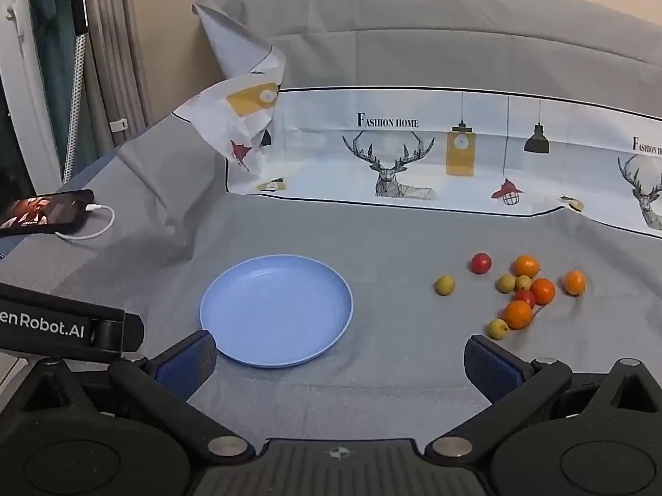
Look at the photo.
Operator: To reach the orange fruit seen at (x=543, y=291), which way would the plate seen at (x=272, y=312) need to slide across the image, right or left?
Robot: right
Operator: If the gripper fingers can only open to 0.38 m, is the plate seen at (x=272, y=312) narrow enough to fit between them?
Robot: yep
